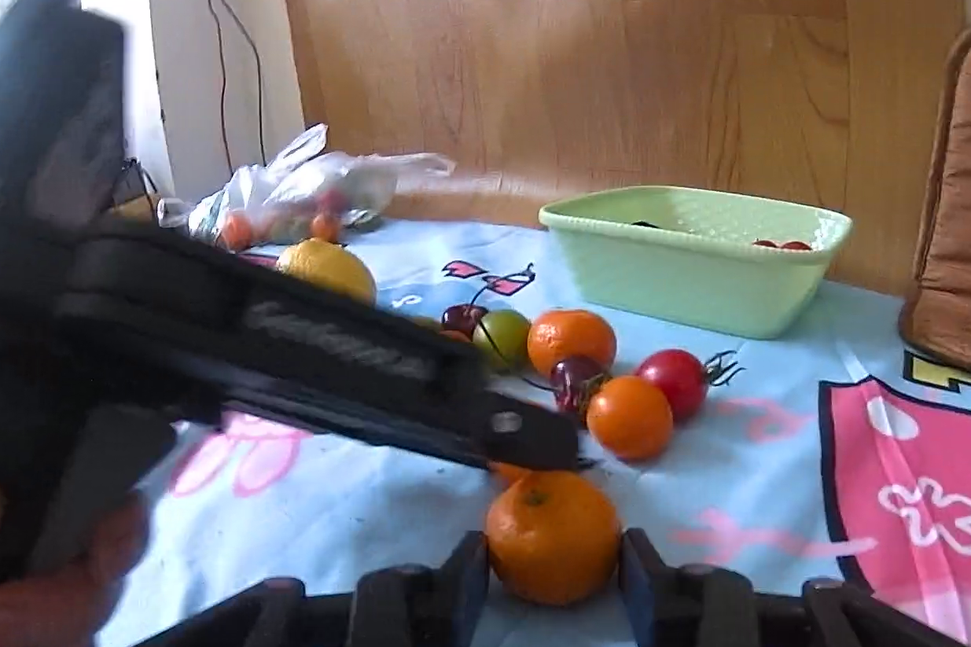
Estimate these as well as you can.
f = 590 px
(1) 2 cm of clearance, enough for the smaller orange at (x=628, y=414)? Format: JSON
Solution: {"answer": false}
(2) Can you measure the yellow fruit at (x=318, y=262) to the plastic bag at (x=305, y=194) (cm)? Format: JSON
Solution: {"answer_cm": 29.5}
